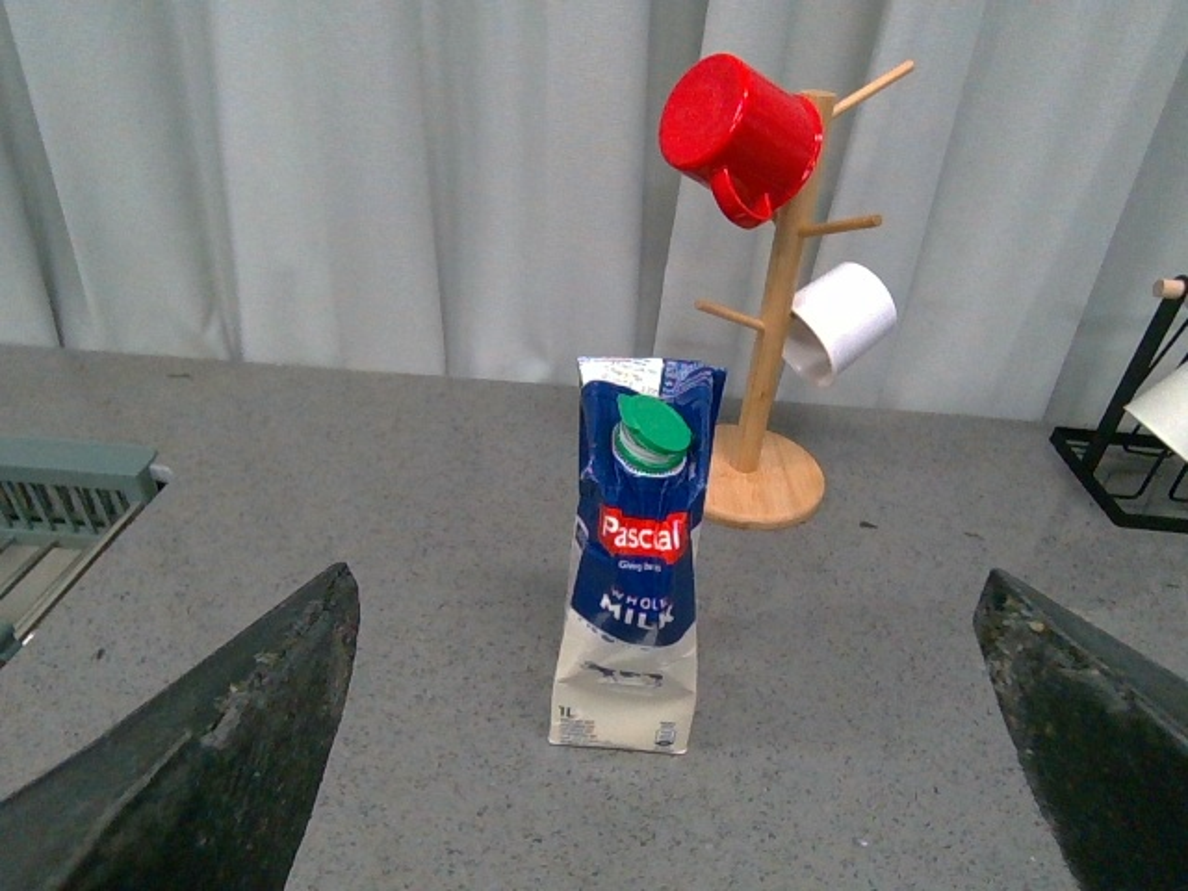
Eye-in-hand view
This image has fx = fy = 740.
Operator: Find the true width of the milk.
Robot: About 2.1 in, judging by the image.
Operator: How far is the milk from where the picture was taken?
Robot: Its depth is about 11.7 in.
